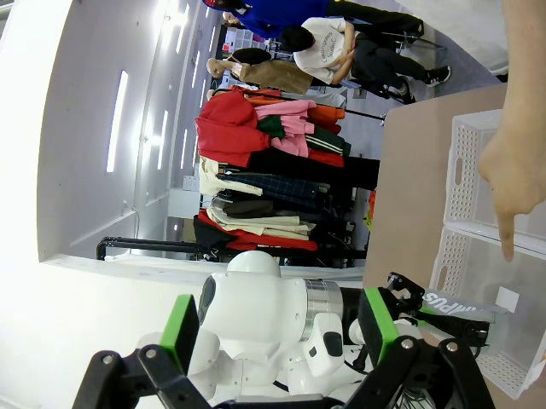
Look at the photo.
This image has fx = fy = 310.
<question>Tell me which of pixel (x=142, y=266) and pixel (x=252, y=77) sits nearer to the lens. Tell me briefly.</question>
<answer>Pixel (x=142, y=266) sits closer.</answer>
<question>Tell me which of pixel (x=322, y=188) and pixel (x=421, y=285) sits nearer to the lens. Tell me briefly.</question>
<answer>Pixel (x=421, y=285) sits closer.</answer>
<question>Tell me which of pixel (x=463, y=150) and pixel (x=111, y=268) sits nearer to the lens. Tell me briefly.</question>
<answer>Pixel (x=463, y=150) sits closer.</answer>
<question>Say how far pixel (x=322, y=188) is from pixel (x=421, y=285). Tell me briefly.</question>
<answer>Approximately 132 cm.</answer>
<question>Is pixel (x=90, y=151) nearer than 110 cm to the camera or not? (yes/no)</question>
<answer>no</answer>
<question>Please compute the straight-line distance between pixel (x=252, y=77) and pixel (x=142, y=266). Tell me briefly.</question>
<answer>Estimated: 202 cm.</answer>
